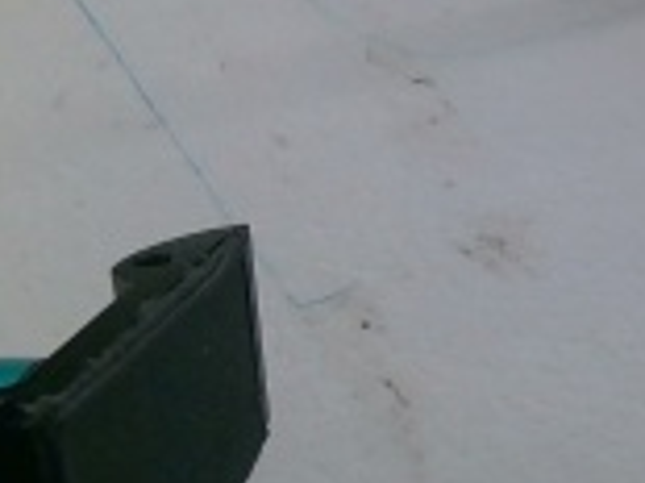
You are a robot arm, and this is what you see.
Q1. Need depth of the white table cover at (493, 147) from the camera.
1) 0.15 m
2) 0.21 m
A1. 2

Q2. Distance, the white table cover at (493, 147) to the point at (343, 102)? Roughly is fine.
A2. 0.04 m

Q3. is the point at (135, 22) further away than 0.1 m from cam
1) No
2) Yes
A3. 2

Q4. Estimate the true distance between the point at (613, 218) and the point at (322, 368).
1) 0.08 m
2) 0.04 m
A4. 1

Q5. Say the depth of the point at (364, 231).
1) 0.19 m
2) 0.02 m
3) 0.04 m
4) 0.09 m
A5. 1

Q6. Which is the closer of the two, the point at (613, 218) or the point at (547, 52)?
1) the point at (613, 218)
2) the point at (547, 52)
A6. 1

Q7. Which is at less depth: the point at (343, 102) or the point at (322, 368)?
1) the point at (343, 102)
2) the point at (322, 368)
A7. 2

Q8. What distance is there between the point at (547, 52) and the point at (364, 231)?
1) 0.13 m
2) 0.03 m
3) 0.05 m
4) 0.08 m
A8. 4

